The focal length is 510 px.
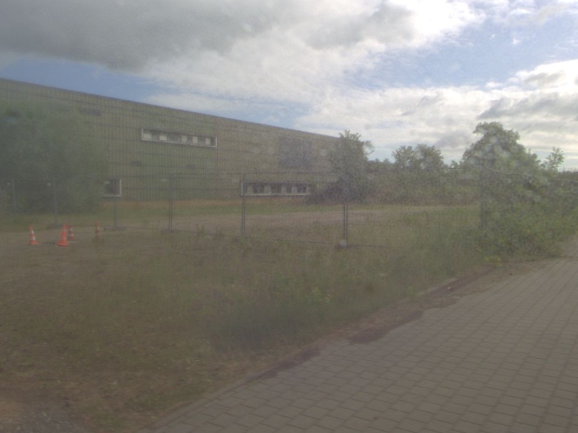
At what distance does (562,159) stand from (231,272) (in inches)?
393

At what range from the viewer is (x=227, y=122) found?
63.6 meters

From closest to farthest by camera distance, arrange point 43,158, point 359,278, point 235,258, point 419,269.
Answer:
1. point 359,278
2. point 419,269
3. point 235,258
4. point 43,158

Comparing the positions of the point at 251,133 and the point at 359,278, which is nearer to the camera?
the point at 359,278

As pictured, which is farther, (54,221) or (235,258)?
(54,221)

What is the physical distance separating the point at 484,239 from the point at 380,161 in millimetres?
54435

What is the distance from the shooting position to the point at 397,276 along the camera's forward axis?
8.14m

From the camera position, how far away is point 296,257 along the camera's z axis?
11515 millimetres

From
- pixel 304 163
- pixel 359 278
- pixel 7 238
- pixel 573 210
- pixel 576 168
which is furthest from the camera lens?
pixel 304 163

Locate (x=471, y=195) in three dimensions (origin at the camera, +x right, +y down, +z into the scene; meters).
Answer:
(21.06, -2.34, 57.45)

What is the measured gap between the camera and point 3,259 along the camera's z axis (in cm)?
1178

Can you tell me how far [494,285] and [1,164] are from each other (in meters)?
29.7

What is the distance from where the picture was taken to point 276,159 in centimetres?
7170

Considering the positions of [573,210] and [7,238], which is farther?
[573,210]

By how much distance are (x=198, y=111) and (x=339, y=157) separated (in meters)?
17.0

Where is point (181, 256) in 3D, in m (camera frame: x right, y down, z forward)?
(-2.43, 0.87, 11.83)

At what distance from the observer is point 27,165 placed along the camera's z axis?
103 ft

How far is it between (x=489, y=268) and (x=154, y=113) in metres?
49.8

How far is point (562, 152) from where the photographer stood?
1372cm

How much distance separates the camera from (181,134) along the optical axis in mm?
57855

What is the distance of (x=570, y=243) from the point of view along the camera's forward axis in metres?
14.0

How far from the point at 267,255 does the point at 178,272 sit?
81.6 inches

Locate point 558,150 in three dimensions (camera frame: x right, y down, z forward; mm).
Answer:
(7561, -1765, 13737)
